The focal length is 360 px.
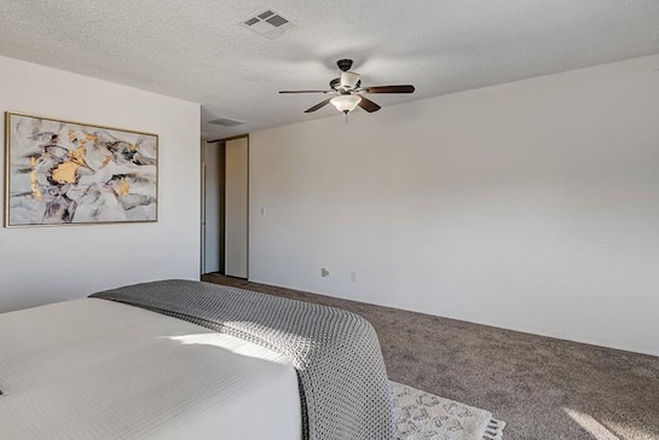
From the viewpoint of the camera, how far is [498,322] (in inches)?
143

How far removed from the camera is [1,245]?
2857 millimetres

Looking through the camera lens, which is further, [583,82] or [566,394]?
[583,82]

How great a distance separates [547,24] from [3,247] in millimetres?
4416

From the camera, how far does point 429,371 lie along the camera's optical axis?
8.62 feet

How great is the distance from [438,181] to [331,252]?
171cm

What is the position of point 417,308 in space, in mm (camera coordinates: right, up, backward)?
(1025, -1035, -4148)

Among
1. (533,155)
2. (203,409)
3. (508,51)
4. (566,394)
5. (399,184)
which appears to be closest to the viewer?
(203,409)

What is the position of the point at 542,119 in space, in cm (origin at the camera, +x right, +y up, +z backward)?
(200, 95, -337)

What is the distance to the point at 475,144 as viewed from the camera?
12.3ft

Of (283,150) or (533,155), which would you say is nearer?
(533,155)

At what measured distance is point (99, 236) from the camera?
3.42 metres

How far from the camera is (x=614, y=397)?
2.29 m

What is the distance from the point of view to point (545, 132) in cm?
336

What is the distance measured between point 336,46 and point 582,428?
2869 millimetres

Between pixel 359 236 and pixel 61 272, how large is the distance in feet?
10.4

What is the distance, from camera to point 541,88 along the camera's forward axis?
3.37 metres

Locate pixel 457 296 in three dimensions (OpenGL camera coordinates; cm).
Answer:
(139, -84, -389)

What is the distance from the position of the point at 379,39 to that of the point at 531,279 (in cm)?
263

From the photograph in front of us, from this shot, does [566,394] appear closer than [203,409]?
No

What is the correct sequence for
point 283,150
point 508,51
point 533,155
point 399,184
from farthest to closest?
point 283,150
point 399,184
point 533,155
point 508,51

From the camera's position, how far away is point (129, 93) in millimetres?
3587

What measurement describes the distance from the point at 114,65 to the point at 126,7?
1.06m
